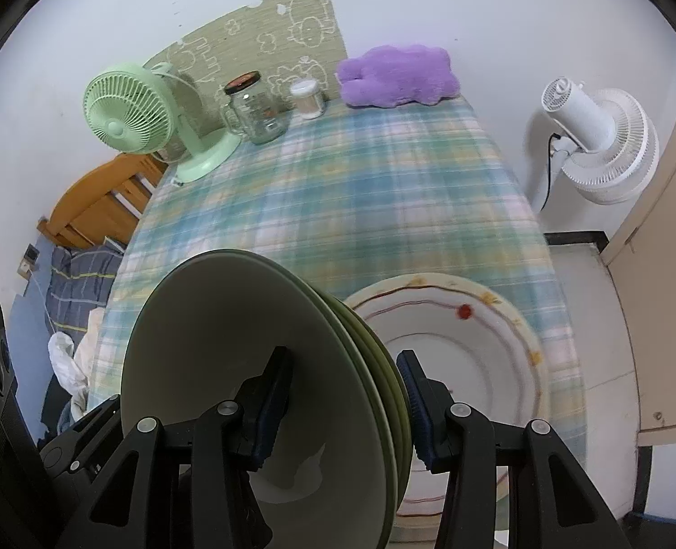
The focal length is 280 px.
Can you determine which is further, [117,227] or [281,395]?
[117,227]

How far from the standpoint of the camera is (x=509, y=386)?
174mm

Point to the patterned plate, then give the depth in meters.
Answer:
(495, 337), 0.189 meters

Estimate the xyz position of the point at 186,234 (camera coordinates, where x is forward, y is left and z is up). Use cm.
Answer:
(41.6, 25.4, 6.9)

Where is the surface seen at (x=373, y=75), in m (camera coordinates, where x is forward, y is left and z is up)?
(0.415, -0.062, 0.367)

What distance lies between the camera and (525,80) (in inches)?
16.14

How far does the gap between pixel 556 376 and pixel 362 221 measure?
0.276m

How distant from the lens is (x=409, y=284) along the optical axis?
229mm

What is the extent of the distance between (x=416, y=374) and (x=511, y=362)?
143mm

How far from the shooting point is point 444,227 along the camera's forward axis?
29.8 centimetres

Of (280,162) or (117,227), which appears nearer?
(280,162)

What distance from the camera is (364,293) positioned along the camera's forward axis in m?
0.239

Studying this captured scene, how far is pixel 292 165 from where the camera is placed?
0.426 meters

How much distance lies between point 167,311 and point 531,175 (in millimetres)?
914

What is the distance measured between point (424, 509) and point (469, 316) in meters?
0.154

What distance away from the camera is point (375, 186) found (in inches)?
13.96

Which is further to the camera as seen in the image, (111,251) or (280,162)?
(111,251)

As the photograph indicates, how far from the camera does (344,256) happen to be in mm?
312
